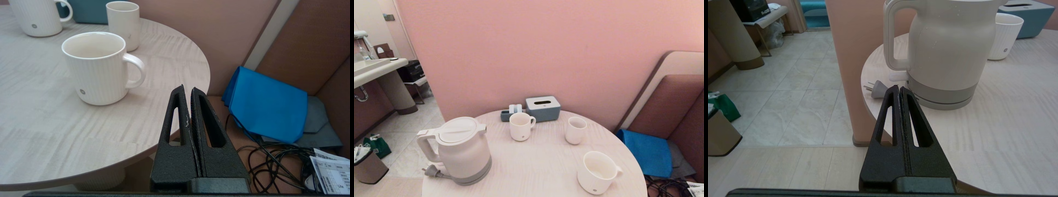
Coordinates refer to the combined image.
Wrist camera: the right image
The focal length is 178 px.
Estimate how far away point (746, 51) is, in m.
1.810
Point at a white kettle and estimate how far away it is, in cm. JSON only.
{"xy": [945, 54], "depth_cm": 27.6}
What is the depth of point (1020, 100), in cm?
35.8
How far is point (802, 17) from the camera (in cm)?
272.2
